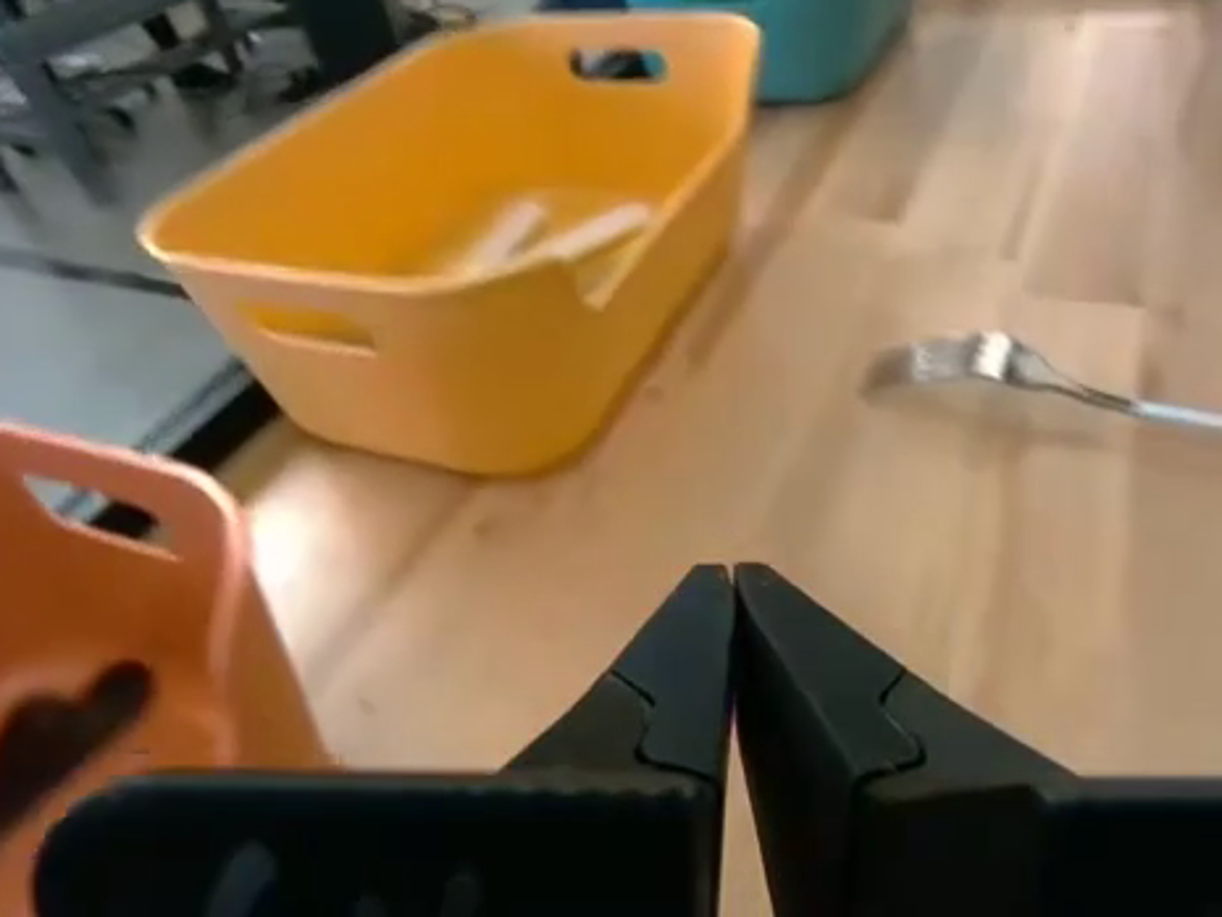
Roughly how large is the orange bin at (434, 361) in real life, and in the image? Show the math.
Real size ~ 20.1 cm
Edges: (268, 388), (753, 92)
Size in pixels = sqrt((753 - 268)**2 + (388 - 92)**2) = 568 px
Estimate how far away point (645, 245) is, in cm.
26.2
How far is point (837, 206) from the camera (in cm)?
37.0
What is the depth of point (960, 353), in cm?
28.0
